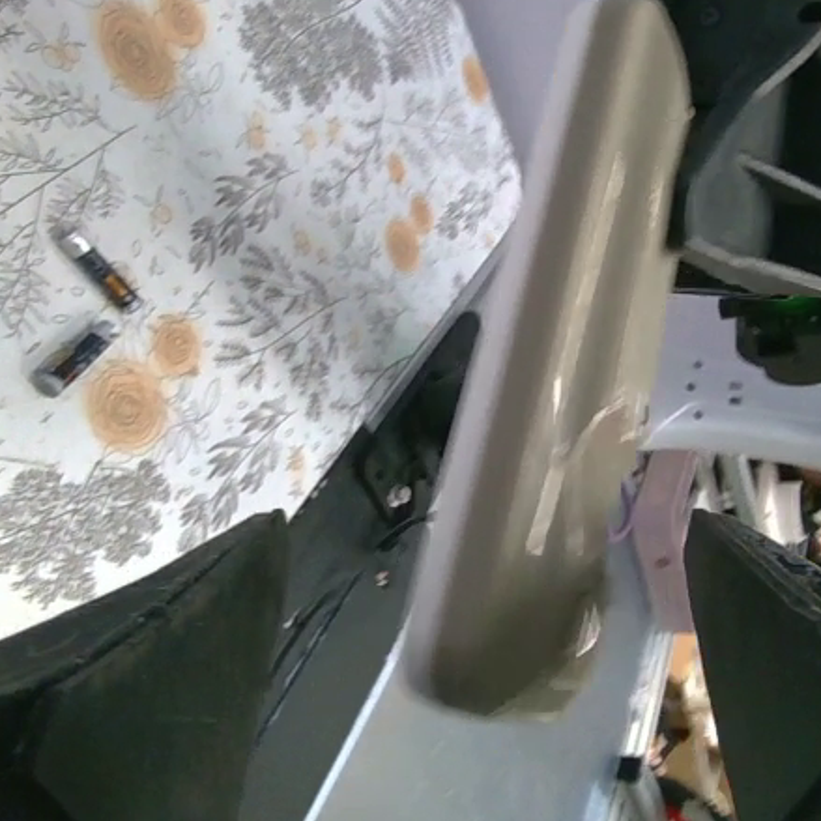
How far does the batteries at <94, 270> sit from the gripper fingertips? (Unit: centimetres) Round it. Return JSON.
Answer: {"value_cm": 28}
